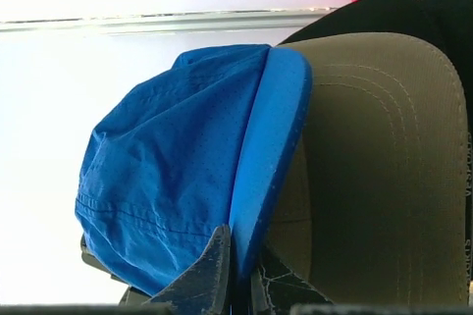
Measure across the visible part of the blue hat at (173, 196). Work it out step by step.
Real size ~ 13.1 cm
Opposite edges: (141, 289), (226, 47)
Size in the image = sqrt((226 - 141)**2 + (289 - 47)**2) = 256 px
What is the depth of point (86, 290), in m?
0.99
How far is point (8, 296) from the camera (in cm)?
102.4
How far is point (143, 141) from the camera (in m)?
0.18
